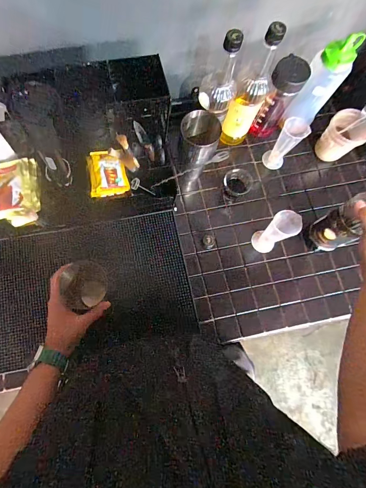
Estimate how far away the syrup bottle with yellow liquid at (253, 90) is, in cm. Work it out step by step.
Edges: (281, 21), (228, 145)
True size ≈ 28.9 cm
Size in pixels = sqrt((281 - 228)^2 + (145 - 21)^2) = 135 px
Focal length ≈ 290 px
Distance = focal length * true size / size in pixels = 290 * 28.9 / 135 = 62.1 cm
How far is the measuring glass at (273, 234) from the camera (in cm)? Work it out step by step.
Edges: (252, 246), (301, 216)
True size ≈ 12.3 cm
Size in pixels = sqrt((301 - 252)^2 + (246 - 216)^2) = 57 px
Distance = focal length * true size / size in pixels = 290 * 12.3 / 57 = 62.6 cm
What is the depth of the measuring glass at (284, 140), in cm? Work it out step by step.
Edges: (303, 119), (263, 165)
True size ≈ 14.3 cm
Size in pixels = sqrt((303 - 263)^2 + (165 - 119)^2) = 61 px
Distance = focal length * true size / size in pixels = 290 * 14.3 / 61 = 68.0 cm
